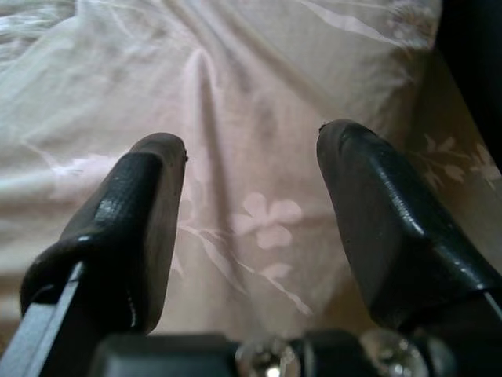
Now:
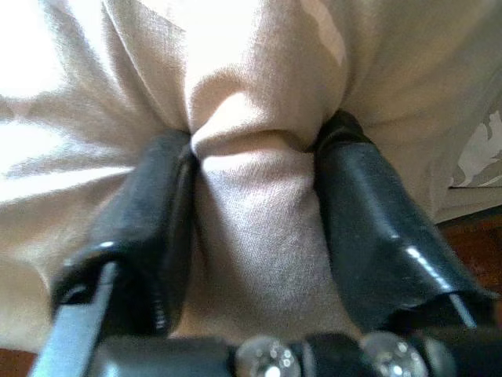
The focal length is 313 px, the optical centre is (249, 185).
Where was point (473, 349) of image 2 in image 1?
on the gripper
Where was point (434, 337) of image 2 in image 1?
on the gripper
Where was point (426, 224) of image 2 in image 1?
on the gripper
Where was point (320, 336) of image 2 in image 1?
on the gripper
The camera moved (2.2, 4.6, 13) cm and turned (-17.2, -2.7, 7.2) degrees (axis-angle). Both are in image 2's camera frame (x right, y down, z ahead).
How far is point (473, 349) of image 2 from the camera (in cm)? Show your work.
Same point in image 1: it moves with the camera, so can't triangulate
Depth ≈ 5.0 cm
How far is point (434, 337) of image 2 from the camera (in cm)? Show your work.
Same point in image 1: it moves with the camera, so can't triangulate
Depth ≈ 5.2 cm
